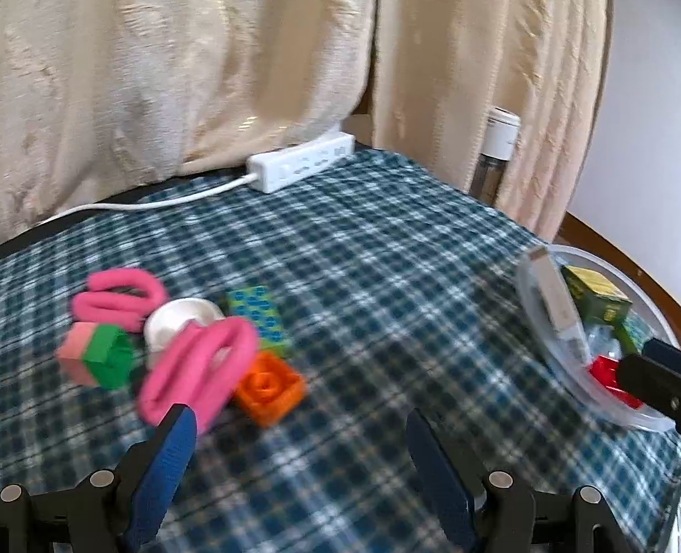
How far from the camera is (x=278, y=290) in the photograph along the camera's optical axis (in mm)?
270

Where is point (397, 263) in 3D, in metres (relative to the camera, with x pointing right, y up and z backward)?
(0.052, 0.012, -0.313)

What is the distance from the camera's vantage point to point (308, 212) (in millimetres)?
376

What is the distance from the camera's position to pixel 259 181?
39.7 centimetres

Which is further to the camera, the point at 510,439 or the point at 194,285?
the point at 194,285

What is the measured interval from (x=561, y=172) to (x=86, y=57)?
1.496 meters

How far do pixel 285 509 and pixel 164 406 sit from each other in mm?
83

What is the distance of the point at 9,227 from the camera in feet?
0.940

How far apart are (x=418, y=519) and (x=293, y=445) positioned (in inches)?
3.20

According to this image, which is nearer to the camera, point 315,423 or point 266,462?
point 266,462

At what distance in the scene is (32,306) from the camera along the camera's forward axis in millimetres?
222

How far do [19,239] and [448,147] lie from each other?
2.282ft

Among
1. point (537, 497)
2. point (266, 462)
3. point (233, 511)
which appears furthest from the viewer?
point (266, 462)

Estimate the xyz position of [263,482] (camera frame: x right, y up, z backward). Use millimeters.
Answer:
(-38, -106, -152)

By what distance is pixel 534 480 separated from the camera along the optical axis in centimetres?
16.1

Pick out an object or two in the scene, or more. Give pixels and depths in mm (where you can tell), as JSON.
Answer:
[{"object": "green studded brick", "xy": [259, 313]}, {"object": "white power strip", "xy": [301, 159], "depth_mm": 429}, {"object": "orange brick", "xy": [271, 388], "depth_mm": 175}, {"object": "white roll", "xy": [178, 321]}, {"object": "green-and-pink block", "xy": [97, 355], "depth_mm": 165}]

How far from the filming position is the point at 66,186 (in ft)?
1.048

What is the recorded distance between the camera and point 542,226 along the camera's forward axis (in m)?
1.315
